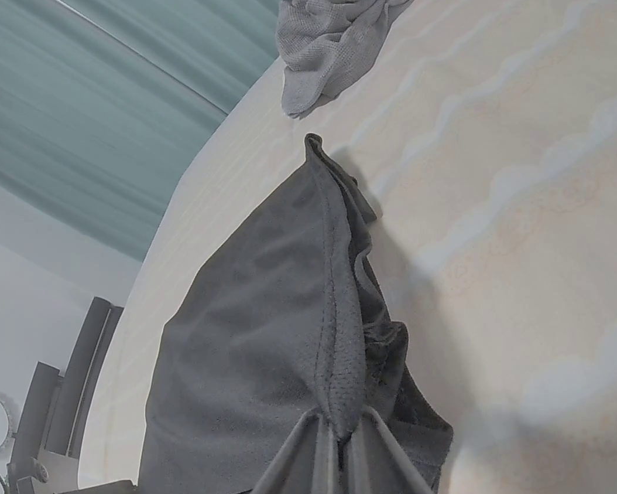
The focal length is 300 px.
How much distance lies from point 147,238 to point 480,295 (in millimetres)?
2680

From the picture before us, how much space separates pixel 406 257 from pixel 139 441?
41.9 cm

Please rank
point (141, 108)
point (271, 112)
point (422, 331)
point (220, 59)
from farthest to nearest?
point (141, 108) > point (220, 59) > point (271, 112) > point (422, 331)

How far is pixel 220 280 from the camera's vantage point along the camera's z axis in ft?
0.905

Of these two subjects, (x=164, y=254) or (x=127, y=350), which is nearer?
(x=127, y=350)

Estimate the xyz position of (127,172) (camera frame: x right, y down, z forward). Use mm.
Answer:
(-1260, -514, 1909)

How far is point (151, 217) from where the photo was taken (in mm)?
2226

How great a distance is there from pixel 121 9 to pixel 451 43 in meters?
1.758

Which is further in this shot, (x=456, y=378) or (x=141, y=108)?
(x=141, y=108)

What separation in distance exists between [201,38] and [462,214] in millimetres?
1697

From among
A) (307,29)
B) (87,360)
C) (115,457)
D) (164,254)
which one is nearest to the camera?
(307,29)

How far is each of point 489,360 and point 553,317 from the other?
0.027m

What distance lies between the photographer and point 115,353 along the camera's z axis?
2.497 feet

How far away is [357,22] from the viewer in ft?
1.005

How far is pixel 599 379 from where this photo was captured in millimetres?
60

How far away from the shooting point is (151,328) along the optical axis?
50.8 centimetres

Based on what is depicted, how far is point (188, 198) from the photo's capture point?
0.888 meters

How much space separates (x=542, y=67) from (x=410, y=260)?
0.133m

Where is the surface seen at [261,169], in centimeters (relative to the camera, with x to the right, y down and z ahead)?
(-6.6, -10.7, 41.1)

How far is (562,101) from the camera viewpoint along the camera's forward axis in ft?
0.353

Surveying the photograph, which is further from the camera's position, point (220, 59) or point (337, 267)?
point (220, 59)

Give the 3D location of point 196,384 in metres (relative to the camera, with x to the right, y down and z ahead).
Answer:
(-0.089, 0.107, 0.219)

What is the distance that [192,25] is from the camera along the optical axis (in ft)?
4.151
